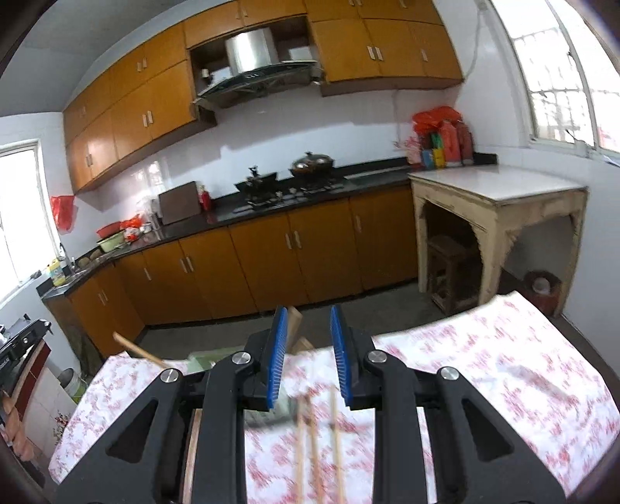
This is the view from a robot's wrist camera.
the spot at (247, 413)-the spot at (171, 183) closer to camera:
the spot at (247, 413)
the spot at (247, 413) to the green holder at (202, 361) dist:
0.4 feet
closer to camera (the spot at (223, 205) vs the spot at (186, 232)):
the spot at (186, 232)
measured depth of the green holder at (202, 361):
1.1 feet
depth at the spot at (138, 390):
1.3 feet
